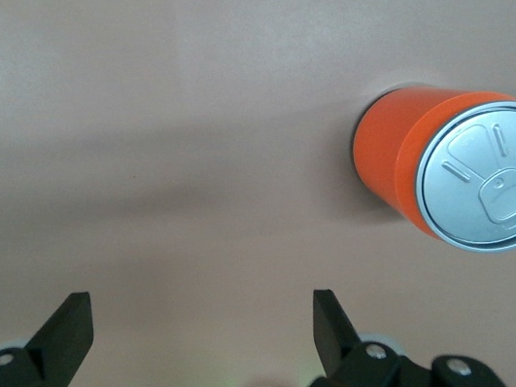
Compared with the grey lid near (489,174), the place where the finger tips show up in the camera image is lower.
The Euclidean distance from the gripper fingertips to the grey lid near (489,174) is 37.1 cm.
